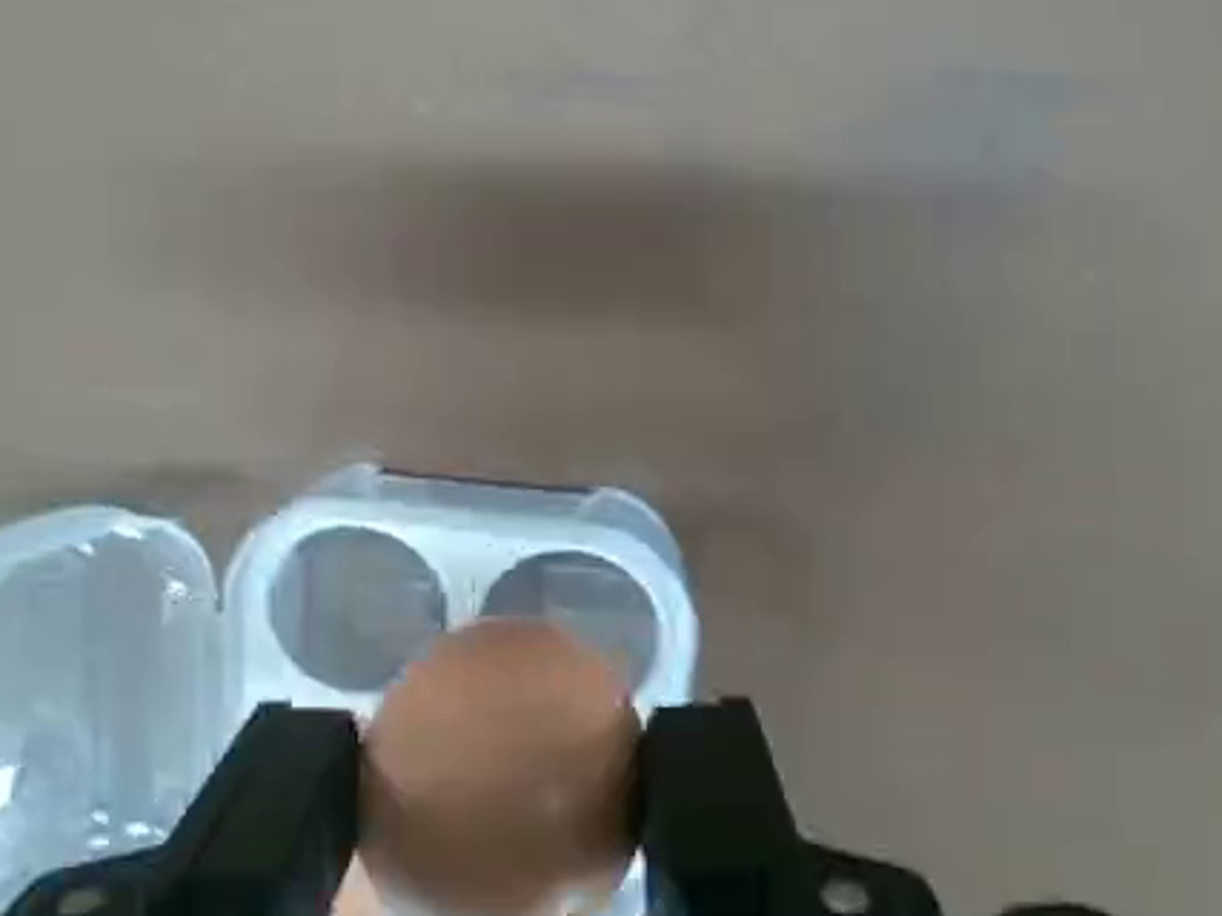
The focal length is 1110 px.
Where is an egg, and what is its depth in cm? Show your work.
Position in the image: (499, 745)
Edge pixels: (361, 787), (626, 801)
Span in the image = sqrt((626 - 361)^2 + (801 - 787)^2) = 265 px
Actual span ≈ 3.0 cm
Depth = focal length * actual span / span in the image = 1110 * 3.0 / 265 = 12.6 cm
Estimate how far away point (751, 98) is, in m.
0.241
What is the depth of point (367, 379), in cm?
26.2
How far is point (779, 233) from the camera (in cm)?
24.8
